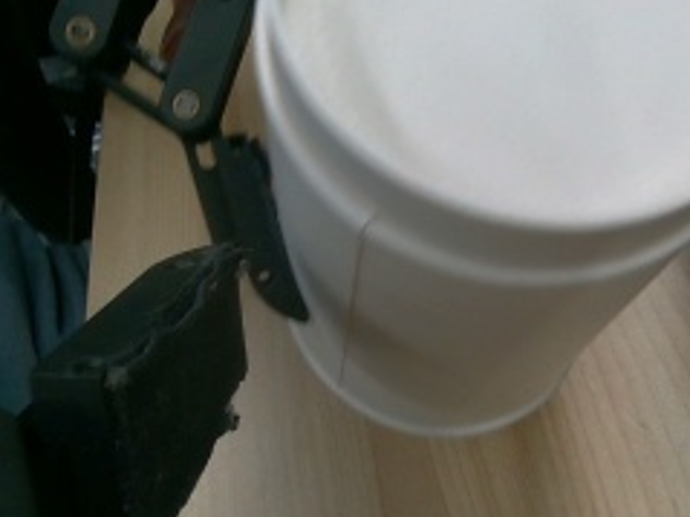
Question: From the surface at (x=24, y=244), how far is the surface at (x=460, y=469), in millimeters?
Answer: approximately 253 mm

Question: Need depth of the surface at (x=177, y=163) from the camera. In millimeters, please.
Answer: approximately 327 mm

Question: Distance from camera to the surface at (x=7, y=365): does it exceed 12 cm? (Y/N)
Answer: Y

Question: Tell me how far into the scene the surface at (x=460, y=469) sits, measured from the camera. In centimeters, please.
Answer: approximately 20.9 cm

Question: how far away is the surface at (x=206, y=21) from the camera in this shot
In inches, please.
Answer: approximately 5.7 in

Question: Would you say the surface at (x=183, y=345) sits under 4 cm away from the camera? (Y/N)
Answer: N

